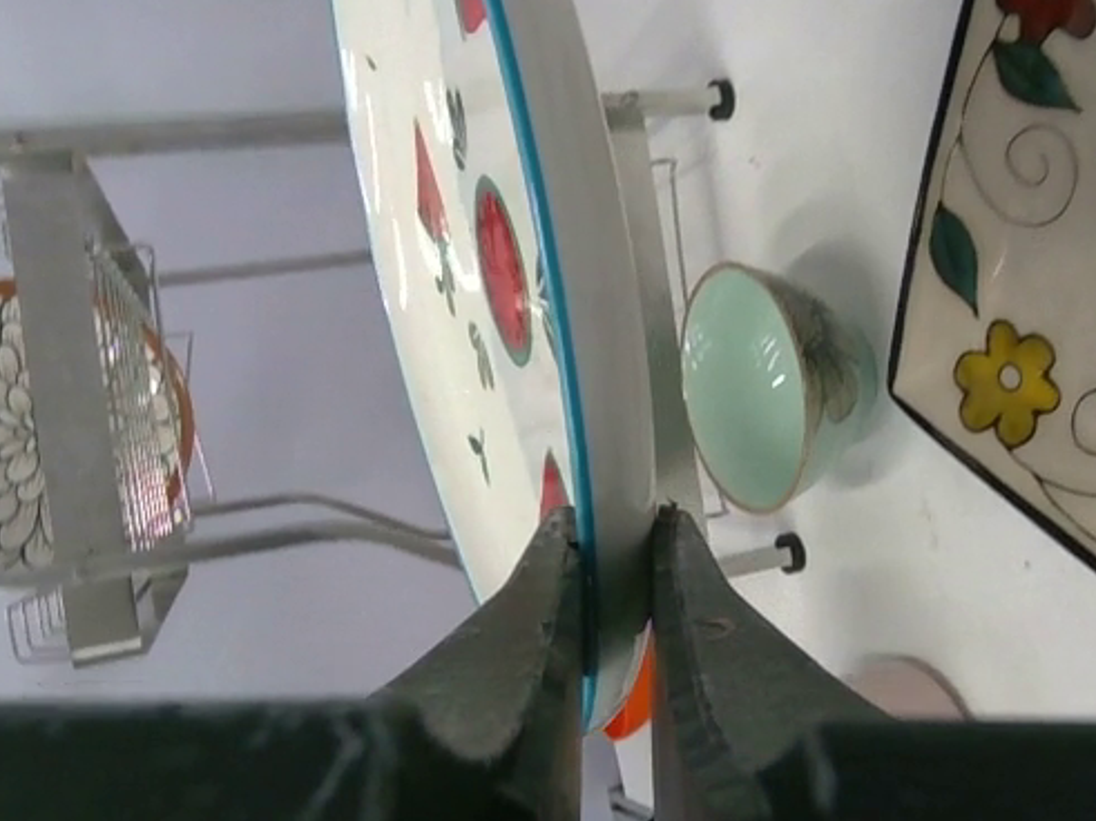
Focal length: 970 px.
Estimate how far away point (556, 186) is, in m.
0.11
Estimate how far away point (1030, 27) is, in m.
0.32
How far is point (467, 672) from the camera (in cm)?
8.3
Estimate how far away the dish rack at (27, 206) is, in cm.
43.3
